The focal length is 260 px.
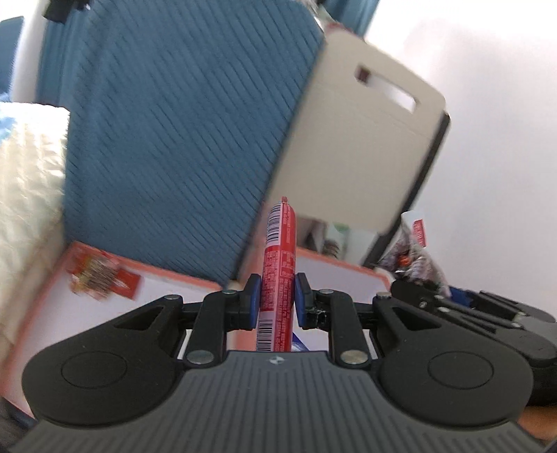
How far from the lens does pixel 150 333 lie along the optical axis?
0.07 meters

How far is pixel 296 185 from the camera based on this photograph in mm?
459

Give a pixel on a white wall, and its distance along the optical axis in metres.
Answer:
(487, 104), 0.467 metres

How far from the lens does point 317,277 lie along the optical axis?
531 millimetres

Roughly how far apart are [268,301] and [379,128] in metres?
0.41

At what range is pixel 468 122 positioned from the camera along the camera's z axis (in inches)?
20.95

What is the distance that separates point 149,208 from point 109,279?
0.15m

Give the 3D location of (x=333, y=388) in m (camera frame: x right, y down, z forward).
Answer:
(0.012, 0.037, 0.049)

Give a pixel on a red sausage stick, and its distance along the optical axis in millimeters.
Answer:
(280,258), 154 millimeters

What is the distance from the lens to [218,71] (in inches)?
11.92

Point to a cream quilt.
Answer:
[27,194]

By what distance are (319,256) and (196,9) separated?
0.47 meters

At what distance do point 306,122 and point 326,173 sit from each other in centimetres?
10.1

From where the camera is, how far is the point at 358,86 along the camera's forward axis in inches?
15.22

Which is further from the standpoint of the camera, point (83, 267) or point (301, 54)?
point (83, 267)

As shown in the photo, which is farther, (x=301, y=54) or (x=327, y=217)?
(x=327, y=217)

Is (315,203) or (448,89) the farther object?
(448,89)

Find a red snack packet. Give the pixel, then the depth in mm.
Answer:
(101, 274), 381 mm

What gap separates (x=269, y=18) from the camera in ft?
0.89

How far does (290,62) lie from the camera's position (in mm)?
310

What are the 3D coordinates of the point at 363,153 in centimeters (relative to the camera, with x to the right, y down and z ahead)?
(15.3, -12.3, 45.1)
